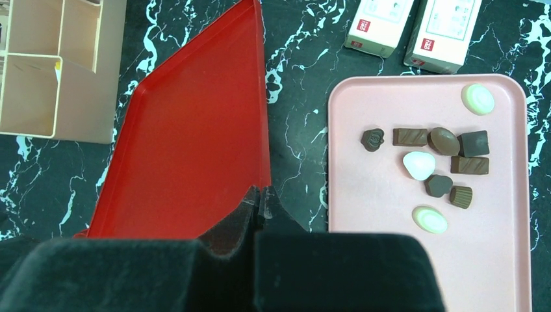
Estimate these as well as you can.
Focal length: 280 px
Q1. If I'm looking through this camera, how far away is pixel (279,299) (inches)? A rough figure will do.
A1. Roughly 1 inch.

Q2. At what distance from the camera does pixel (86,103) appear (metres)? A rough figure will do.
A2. Roughly 0.32 metres from the viewpoint.

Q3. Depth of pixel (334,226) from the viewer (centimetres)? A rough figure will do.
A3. About 34 centimetres.

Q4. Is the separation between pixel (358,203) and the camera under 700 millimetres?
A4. Yes.

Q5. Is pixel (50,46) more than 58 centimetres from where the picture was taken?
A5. No.

